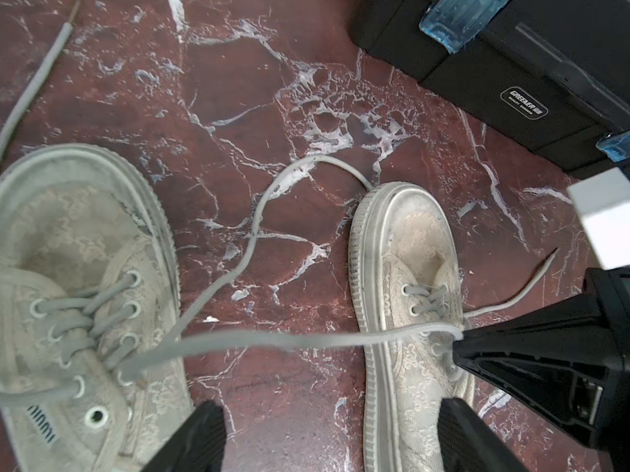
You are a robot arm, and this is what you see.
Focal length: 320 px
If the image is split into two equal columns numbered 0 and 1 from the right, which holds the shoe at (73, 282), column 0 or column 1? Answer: Column 1
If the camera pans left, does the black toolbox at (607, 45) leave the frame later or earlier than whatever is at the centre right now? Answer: Earlier
